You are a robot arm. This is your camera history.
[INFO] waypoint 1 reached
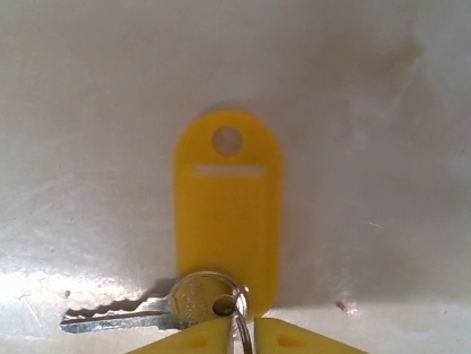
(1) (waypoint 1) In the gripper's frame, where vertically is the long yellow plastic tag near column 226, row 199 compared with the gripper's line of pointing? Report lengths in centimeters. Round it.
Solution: 3 cm up
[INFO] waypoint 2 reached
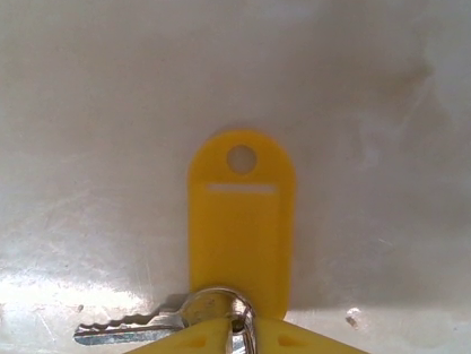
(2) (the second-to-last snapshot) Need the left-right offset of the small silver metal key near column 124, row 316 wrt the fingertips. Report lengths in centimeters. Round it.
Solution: 3 cm to the left
